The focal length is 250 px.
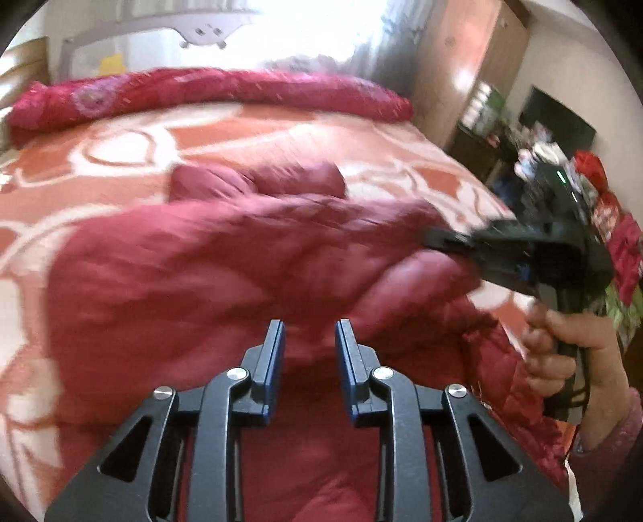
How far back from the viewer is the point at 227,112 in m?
0.616

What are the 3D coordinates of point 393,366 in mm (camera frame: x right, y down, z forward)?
(74, 90, 195)

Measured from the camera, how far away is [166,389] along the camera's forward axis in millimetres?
64

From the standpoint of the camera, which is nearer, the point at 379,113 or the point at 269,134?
the point at 269,134

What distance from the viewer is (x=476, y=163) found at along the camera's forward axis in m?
1.467

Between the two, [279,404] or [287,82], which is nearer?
[279,404]

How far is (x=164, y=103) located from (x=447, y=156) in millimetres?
1024

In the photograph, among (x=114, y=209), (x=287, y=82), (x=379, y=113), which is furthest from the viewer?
(x=379, y=113)

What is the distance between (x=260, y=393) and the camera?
70mm

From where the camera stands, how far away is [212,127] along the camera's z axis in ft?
1.715

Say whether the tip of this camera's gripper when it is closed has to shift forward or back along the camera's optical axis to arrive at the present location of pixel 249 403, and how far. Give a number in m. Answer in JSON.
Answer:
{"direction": "back", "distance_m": 0.064}

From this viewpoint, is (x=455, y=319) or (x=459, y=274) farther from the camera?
(x=455, y=319)

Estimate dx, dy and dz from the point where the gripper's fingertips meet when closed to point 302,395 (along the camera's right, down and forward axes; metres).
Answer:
(-0.005, 0.062, 0.033)

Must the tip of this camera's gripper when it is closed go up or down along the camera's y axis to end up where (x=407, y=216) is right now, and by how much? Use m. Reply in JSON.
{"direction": "up", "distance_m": 0.078}

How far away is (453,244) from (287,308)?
0.147 meters

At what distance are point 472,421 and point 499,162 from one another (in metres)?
1.972

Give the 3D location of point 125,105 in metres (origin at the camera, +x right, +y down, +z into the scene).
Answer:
(-0.597, -0.517, 0.514)

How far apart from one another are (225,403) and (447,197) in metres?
0.650

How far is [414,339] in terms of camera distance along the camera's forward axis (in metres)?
0.200

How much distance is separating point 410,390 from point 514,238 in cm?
14.3

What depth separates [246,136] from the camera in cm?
51.2

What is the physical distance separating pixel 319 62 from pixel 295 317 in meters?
1.490

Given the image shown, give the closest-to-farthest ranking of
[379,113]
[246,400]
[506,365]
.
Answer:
[246,400]
[506,365]
[379,113]

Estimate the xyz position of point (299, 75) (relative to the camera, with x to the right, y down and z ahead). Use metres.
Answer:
(-0.042, -0.789, 0.819)

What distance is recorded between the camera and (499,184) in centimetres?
136.1

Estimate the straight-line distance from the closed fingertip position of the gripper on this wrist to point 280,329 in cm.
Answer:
2.8

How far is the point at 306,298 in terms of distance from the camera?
0.176 meters
